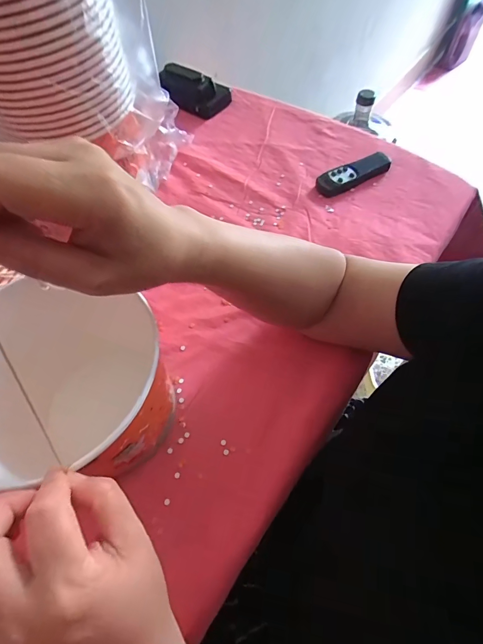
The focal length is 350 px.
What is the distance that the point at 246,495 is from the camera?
32.9 centimetres

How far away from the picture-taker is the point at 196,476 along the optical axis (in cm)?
33.0

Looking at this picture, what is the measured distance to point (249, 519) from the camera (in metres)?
0.322

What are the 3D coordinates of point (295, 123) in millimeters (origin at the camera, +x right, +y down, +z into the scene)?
(92, -337, 593)

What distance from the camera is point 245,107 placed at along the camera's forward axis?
2.023 ft

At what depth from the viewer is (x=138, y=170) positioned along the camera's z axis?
18.32 inches

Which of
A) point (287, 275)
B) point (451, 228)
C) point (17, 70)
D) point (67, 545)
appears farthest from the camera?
point (451, 228)

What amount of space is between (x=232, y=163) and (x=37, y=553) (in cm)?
53.3

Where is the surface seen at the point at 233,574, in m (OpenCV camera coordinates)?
(-0.007, 0.219, 0.302)

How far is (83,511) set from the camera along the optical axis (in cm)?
19.4

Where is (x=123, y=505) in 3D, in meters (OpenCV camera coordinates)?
(-0.068, 0.106, 0.201)

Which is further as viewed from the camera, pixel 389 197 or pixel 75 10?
pixel 389 197

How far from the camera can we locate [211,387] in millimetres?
372

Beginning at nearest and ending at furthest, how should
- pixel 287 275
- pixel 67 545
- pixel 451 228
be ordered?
pixel 67 545 < pixel 287 275 < pixel 451 228

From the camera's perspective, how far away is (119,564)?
0.180m

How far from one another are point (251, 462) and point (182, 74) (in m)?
0.638

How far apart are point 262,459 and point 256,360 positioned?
0.101 metres

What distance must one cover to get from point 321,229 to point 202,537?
0.378 metres

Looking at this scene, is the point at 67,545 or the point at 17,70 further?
the point at 17,70

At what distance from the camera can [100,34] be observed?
33.1 centimetres

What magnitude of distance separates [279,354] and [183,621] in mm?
244

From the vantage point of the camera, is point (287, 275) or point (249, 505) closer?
point (287, 275)

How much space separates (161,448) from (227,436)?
2.56 inches
